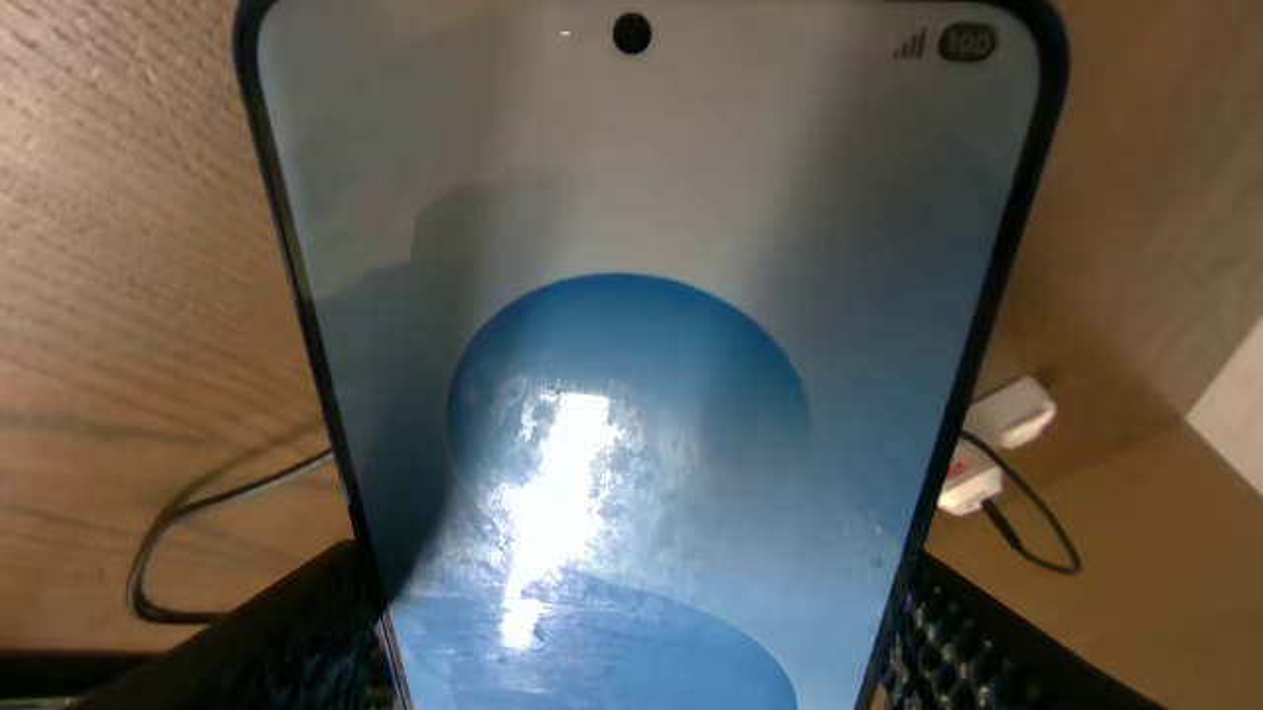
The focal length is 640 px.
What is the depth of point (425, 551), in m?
0.09
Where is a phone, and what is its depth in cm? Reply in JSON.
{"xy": [652, 210], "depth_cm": 6.5}
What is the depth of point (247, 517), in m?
0.28
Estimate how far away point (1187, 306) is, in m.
0.46
